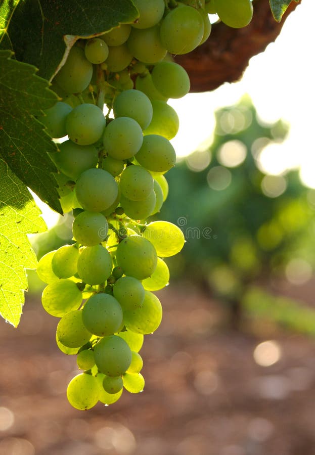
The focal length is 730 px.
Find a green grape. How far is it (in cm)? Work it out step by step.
Pixel: (181, 30)
Endpoints: (172, 53), (191, 6)
Apparent size = √((191 - 172)² + (53 - 6)²) = 51 px
Actual size ≈ 1.7 cm
Depth = focal length · actual size / apparent size = 730 · 1.7 / 51 = 24.3 cm
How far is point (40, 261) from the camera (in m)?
0.275
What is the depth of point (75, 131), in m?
0.241
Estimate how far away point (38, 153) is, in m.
0.245
